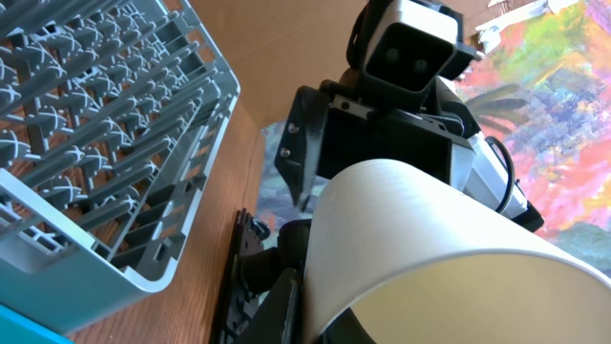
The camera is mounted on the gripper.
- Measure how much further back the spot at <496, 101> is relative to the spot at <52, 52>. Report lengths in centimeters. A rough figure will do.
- 66 cm
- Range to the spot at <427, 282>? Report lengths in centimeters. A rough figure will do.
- 12 cm
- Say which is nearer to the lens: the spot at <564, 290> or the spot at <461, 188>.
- The spot at <564, 290>
